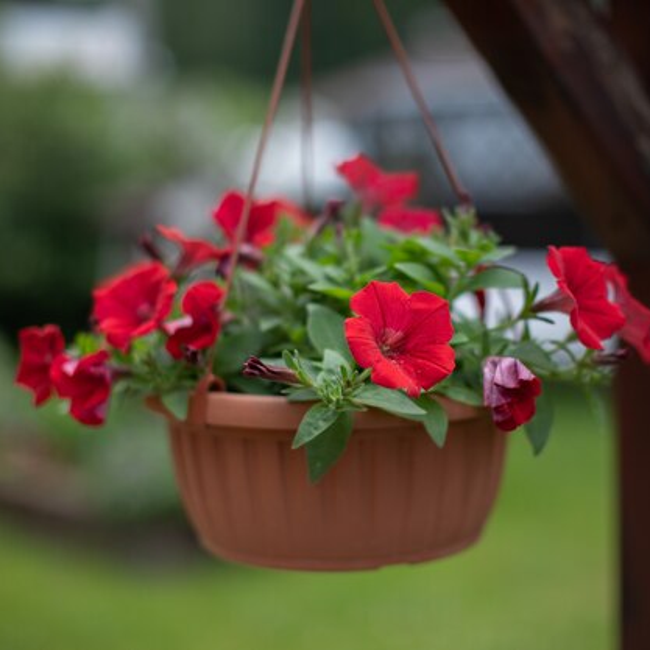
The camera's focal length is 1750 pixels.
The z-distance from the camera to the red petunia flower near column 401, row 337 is 1.21 m.
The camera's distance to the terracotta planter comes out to 1.29 m.
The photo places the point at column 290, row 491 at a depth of 1.29 m.
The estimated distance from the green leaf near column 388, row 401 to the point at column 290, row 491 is 0.14 m.
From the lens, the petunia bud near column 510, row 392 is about 1.23 m away.
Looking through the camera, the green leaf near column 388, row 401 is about 1.19 m away.
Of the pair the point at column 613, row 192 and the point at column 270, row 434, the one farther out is the point at column 613, row 192.
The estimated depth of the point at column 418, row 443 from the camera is 1.29 m.
